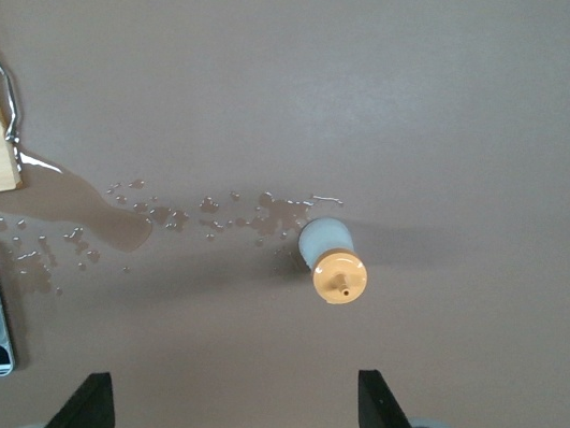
How far must the end effector move forward until its tips are level with the bottle?
0.246 meters.
Does the end effector need a leftward or rightward shift to align with the bottle?
Right.
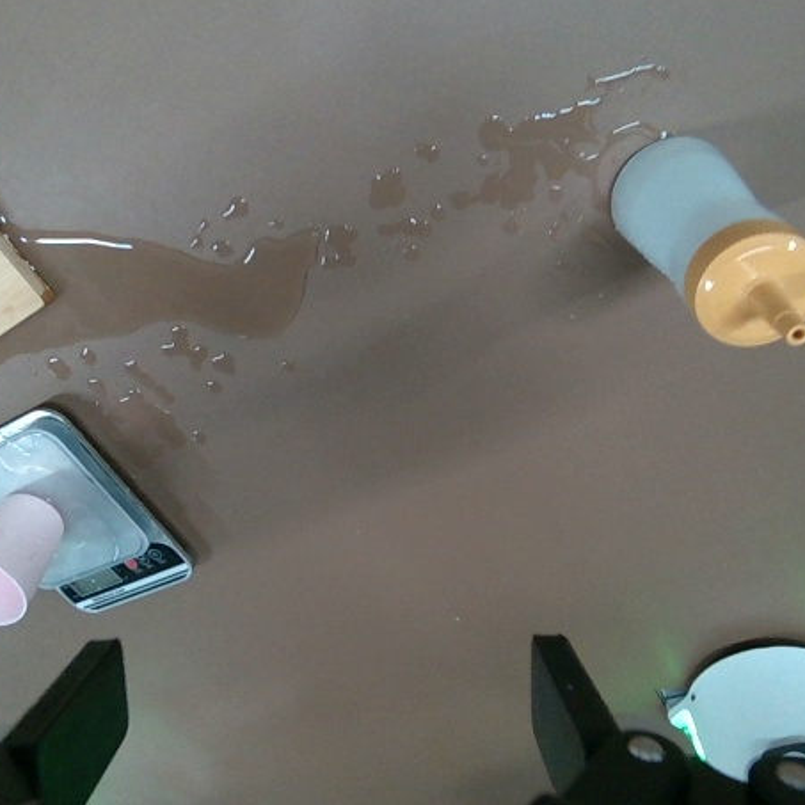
How far must the end effector move forward until its tips are level with the bottle?
0.131 meters.
Does the end effector need a leftward or rightward shift to align with the bottle?
Right.
